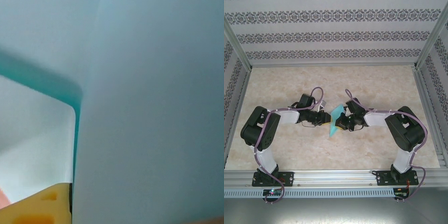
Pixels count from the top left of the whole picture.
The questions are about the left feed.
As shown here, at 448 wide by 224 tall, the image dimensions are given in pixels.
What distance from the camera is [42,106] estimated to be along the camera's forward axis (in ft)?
0.353

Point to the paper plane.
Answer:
[179, 68]

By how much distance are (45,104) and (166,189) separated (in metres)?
0.061

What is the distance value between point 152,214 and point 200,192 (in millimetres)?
12

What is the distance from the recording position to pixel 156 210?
0.065 m

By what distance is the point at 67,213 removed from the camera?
0.070 m

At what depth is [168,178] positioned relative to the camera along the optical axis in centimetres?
6.5

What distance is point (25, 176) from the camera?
12.9 centimetres

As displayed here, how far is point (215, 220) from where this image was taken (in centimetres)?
7.7

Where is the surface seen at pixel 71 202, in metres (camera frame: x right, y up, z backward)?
(-0.012, -0.026, -0.075)

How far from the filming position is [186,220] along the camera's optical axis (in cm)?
6.5

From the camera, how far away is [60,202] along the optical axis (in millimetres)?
75

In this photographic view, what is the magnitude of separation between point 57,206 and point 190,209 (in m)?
0.034

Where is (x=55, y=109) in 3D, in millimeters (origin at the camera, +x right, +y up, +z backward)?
(-23, 1, -105)
